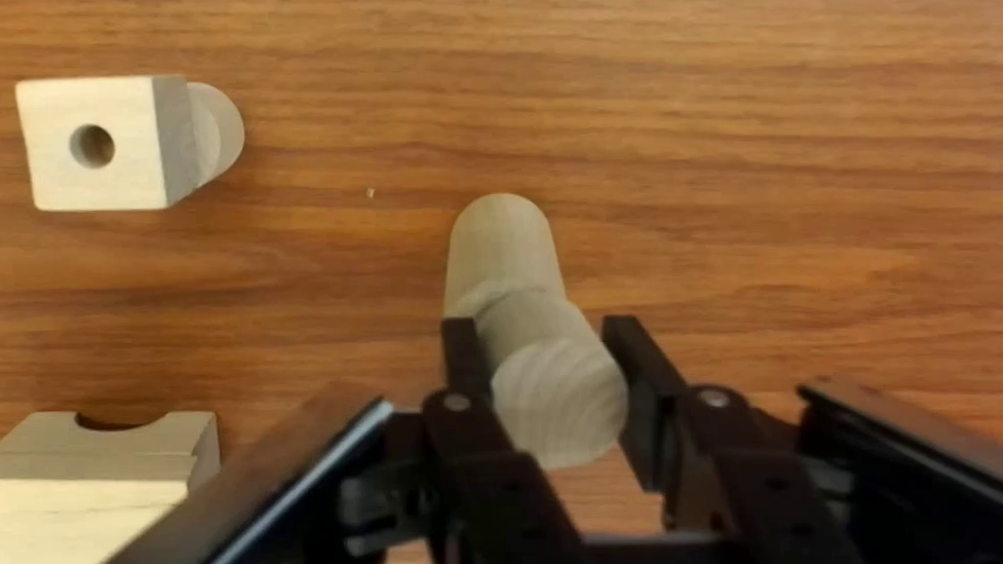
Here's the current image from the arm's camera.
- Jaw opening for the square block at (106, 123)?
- 4.0 centimeters
